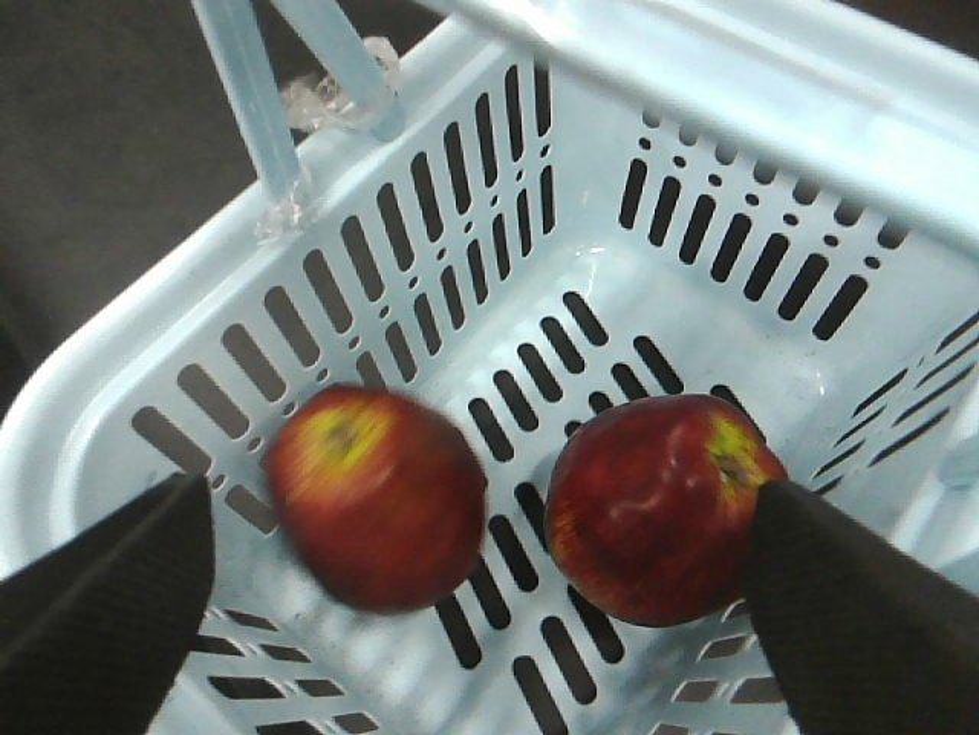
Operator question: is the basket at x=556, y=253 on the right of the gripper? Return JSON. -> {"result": true}
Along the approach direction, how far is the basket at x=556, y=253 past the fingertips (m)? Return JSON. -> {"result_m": 0.254}
